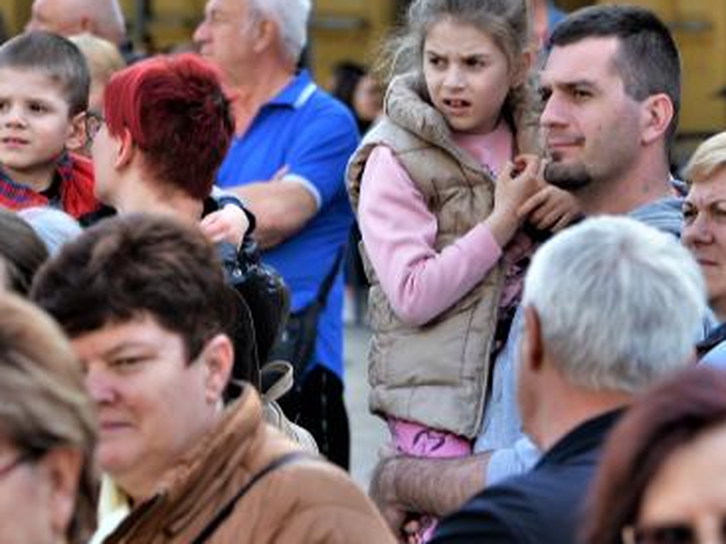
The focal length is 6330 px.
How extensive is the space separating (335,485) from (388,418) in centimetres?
441

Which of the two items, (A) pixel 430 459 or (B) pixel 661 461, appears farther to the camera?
(A) pixel 430 459

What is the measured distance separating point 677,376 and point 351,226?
34.4 feet

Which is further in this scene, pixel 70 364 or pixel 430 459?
pixel 430 459

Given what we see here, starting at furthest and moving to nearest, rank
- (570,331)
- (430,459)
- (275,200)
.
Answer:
(275,200)
(430,459)
(570,331)

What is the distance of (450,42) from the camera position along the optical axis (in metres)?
13.6

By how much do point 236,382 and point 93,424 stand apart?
2.36 metres

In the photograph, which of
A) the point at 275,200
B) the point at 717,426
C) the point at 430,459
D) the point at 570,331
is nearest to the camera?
the point at 717,426

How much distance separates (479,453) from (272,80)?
4.94 metres

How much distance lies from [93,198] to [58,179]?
147 millimetres

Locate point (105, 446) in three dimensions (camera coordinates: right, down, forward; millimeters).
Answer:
(-360, 244, 8875)

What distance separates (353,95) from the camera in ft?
141

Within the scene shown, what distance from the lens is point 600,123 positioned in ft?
42.0

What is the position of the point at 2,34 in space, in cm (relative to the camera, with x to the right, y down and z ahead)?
(-256, -169, 4495)

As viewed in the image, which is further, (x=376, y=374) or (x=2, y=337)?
(x=376, y=374)

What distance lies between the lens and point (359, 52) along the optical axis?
59.0m

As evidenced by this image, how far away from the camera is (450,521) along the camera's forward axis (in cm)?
830

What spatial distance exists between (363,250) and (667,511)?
7.34m

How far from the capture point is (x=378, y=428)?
2943 cm

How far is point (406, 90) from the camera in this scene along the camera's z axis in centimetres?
1386

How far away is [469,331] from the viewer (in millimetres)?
13244

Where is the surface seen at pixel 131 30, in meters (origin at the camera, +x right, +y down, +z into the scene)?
(-2.13, -2.22, 58.20)

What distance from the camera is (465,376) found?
1314cm
